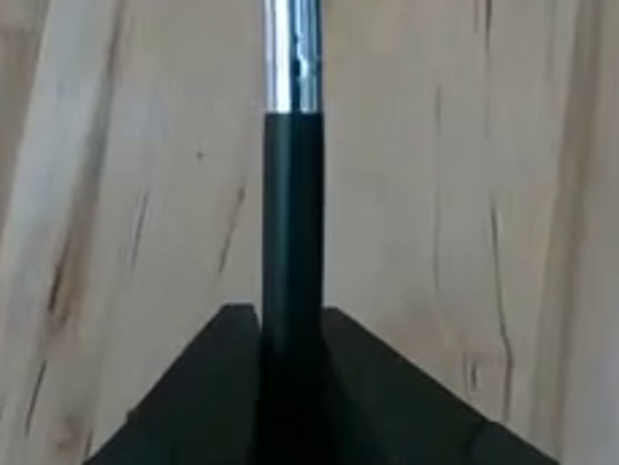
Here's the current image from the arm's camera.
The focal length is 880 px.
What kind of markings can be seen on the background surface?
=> wood grain with dark streaks
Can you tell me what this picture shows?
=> A slim black rod with a shiny silver section at the top extends up from between dark gripper fingers, above a pale wooden surface.
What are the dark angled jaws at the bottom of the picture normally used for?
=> gripping and holding objects
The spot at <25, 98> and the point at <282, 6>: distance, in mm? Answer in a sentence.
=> I'd say 54mm.
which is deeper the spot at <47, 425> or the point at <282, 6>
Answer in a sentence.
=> The spot at <47, 425> is further.
